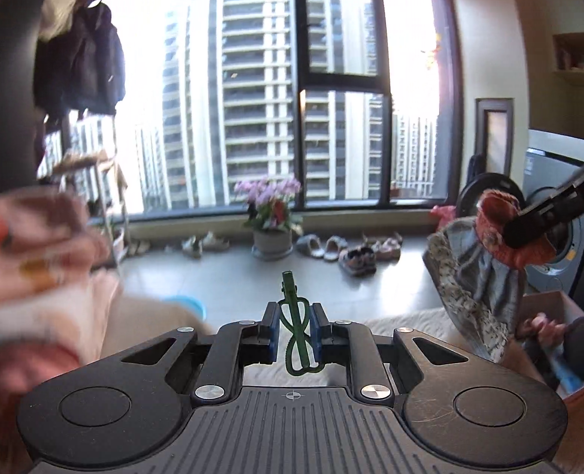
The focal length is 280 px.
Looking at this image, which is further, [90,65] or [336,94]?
[336,94]

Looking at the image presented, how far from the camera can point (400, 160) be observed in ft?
7.022

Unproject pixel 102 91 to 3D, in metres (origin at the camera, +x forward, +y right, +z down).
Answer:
(1.202, -1.107, -0.860)

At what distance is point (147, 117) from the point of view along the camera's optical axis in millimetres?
1866

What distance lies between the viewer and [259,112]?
6.487 feet

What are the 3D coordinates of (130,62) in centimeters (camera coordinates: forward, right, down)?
(166.5, -129.2, -140.8)

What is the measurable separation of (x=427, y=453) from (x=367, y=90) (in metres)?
2.204

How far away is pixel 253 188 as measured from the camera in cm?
177.6

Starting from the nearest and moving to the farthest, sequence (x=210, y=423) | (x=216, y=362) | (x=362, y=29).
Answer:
(x=210, y=423), (x=216, y=362), (x=362, y=29)

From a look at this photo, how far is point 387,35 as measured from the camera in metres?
1.695

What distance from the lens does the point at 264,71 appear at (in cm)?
185.8

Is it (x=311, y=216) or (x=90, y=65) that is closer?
(x=90, y=65)

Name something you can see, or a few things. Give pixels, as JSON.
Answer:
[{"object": "cardboard box", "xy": [550, 312]}, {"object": "green plastic clothes peg", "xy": [296, 333]}]

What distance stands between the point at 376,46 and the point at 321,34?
1.409 ft

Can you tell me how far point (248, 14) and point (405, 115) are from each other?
149.9cm

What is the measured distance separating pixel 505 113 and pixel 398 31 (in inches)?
41.69

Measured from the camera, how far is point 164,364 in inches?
2.65

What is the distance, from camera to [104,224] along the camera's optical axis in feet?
5.597
